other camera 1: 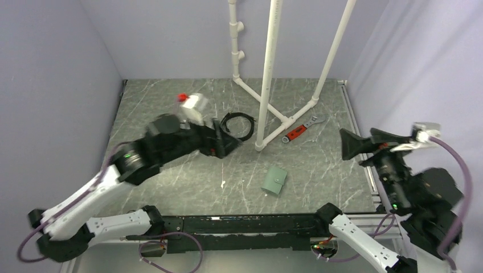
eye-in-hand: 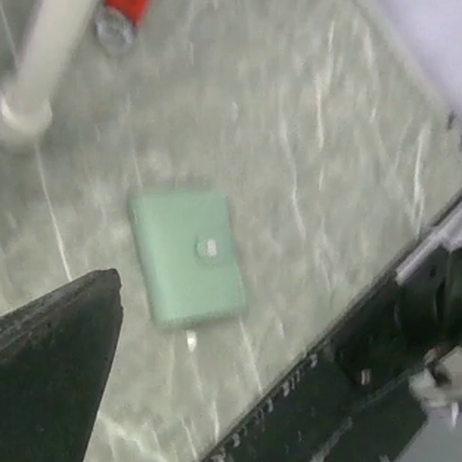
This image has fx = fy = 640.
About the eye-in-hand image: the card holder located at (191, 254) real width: 8.3cm.
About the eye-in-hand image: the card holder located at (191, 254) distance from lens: 52.7cm.
